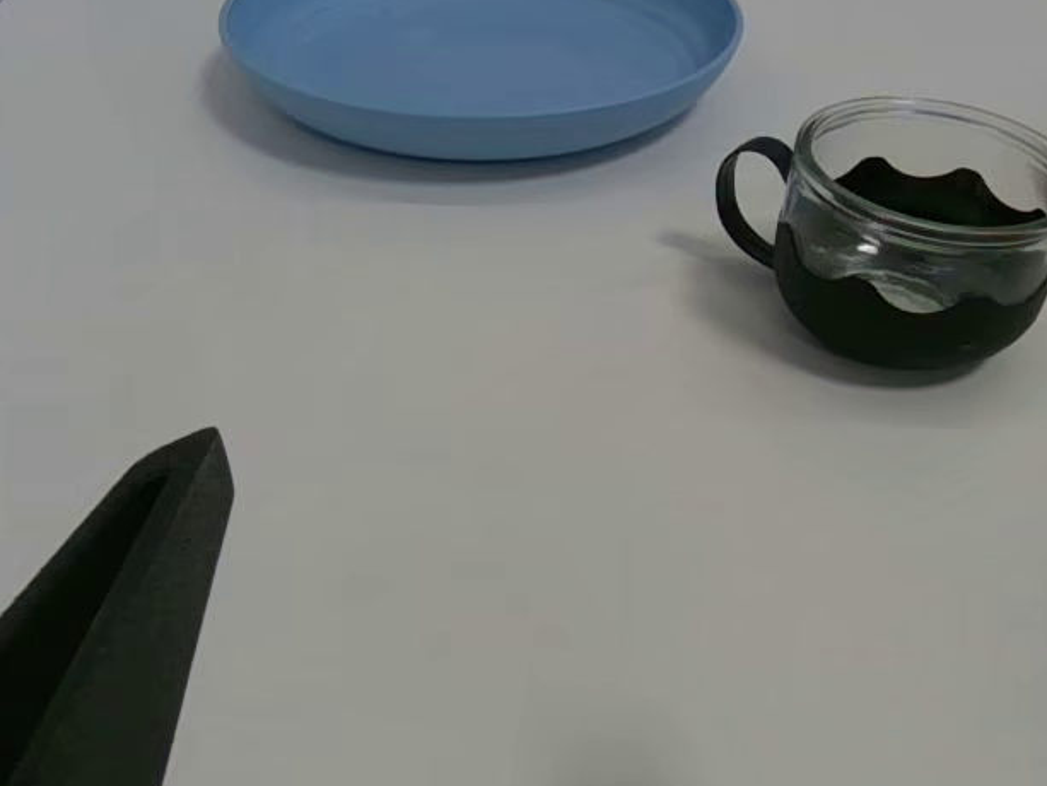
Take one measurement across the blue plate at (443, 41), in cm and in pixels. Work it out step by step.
Real span ~ 19.7 cm
Opposite edges: (224, 45), (736, 45)
Span in the image = 736 - 224 = 512 px
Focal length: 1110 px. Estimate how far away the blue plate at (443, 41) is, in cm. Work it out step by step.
Distance from the camera = focal length * real span / span in the image = 1110 * 19.7 / 512 = 42.7 cm
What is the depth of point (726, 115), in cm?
42.8
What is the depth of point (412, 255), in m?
0.349
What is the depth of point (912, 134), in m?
0.310
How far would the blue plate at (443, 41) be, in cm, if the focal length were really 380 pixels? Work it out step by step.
Distance from the camera = focal length * real span / span in the image = 380 * 19.7 / 512 = 14.6 cm
